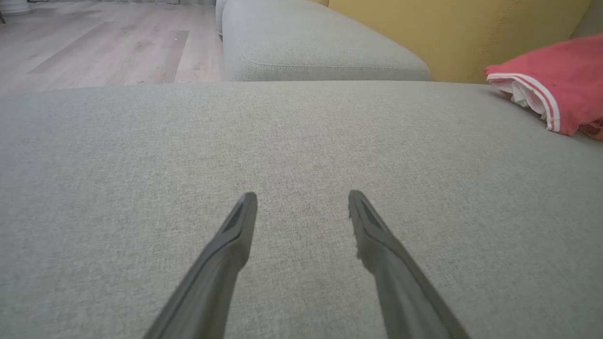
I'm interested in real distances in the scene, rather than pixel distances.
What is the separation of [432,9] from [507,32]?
245 millimetres

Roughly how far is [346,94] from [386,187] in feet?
0.601

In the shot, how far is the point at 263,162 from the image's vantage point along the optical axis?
0.658 ft

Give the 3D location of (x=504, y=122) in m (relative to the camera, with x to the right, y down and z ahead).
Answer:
(0.279, -0.066, 0.318)

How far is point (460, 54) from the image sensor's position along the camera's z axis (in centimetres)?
64.6

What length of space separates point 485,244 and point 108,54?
1.984 meters

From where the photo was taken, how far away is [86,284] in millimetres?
119

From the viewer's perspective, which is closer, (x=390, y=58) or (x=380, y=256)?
(x=380, y=256)

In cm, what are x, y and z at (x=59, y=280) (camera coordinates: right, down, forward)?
(-13.1, 6.0, 11.8)

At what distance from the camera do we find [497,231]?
174mm

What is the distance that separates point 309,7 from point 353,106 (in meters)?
1.049

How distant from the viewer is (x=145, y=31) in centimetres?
186.4

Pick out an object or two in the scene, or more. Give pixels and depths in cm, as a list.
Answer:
- yellow backrest [450, 28]: 66.3 cm

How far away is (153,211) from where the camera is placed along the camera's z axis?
155mm

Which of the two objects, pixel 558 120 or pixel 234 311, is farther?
pixel 558 120

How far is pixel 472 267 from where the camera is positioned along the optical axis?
15.1cm

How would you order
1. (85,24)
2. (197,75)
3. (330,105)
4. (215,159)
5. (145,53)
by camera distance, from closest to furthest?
(215,159) < (330,105) < (197,75) < (145,53) < (85,24)

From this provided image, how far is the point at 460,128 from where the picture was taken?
0.282 metres
